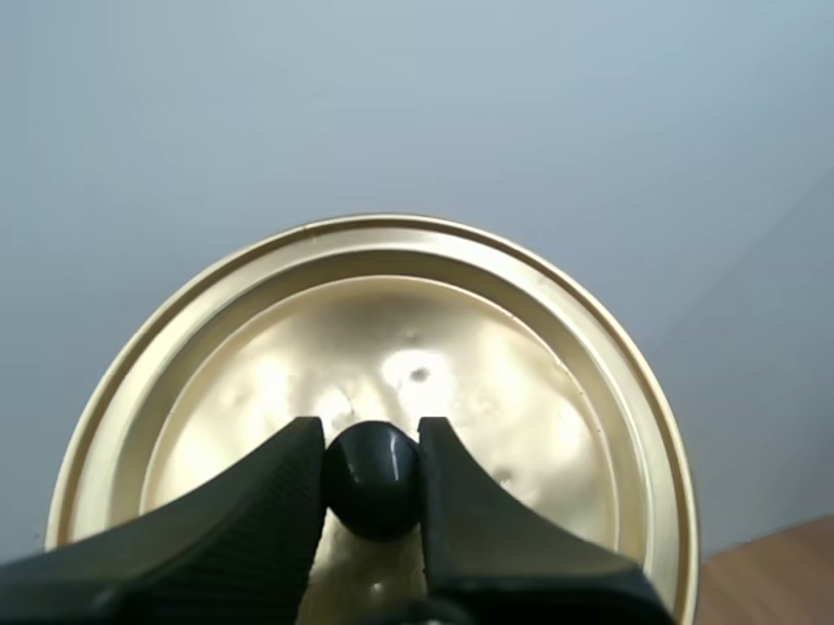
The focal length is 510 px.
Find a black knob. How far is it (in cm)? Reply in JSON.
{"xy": [372, 461], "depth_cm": 11.8}
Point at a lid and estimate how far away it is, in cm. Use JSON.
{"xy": [400, 319], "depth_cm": 16.4}
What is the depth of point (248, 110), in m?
0.349
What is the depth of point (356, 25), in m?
0.343
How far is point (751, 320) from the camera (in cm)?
52.5
